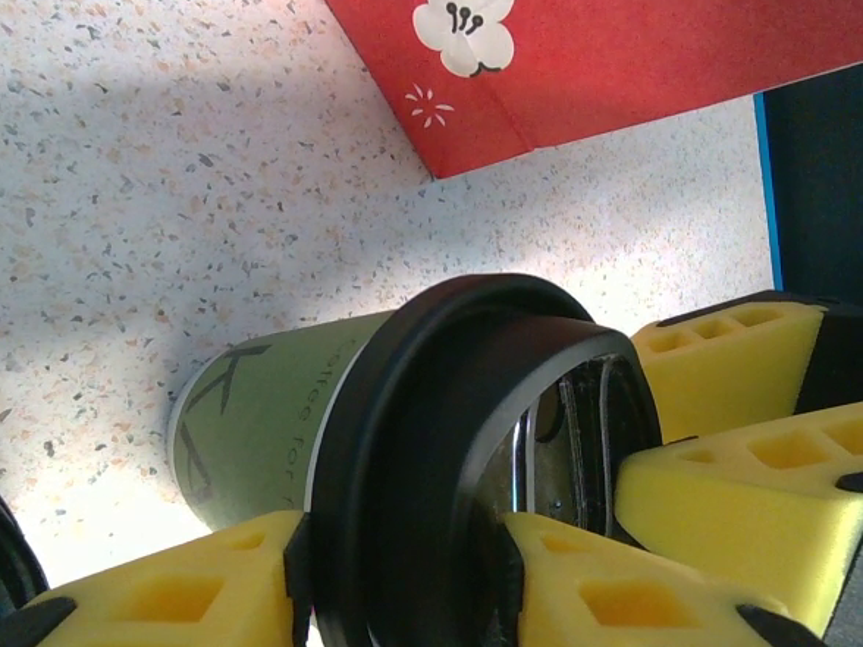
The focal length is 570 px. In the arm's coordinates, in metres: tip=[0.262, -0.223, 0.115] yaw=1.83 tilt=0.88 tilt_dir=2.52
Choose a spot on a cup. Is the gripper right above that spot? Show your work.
Cup: at (266, 421)
Going straight down, the gripper lands at: (401, 542)
Error right in the picture ≈ -0.002 m
Error up in the picture ≈ 0.016 m
Picture right, in the arm's axes = (cos(yaw), sin(yaw)) = (cos(1.83), sin(1.83)) = (-0.256, 0.967)
Picture up, in the arm's axes = (-sin(yaw), cos(yaw)) = (-0.967, -0.256)
Move = error right × picture right + error up × picture up = -0.002 × (-0.256, 0.967) + 0.016 × (-0.967, -0.256) = (-0.015, -0.006) m
New position = tip + move = (0.262, -0.223) + (-0.015, -0.006) = (0.247, -0.229) m
Length of the move = √((-0.015)² + (-0.006)²) = 0.016 m
Lined up (within 0.02 m)? 0.016 < 0.02, so yes
